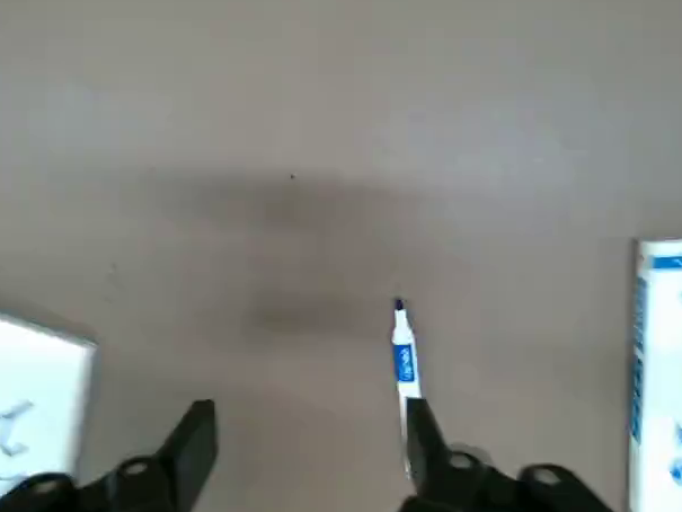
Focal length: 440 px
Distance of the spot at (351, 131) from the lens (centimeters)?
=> approximately 29.4 cm
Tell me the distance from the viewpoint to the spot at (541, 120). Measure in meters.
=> approximately 0.279 m
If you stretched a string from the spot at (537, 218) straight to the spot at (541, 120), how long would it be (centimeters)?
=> approximately 6.3 cm
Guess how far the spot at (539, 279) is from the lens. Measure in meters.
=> approximately 0.296 m
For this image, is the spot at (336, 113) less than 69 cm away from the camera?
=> yes
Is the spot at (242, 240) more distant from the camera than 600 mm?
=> no
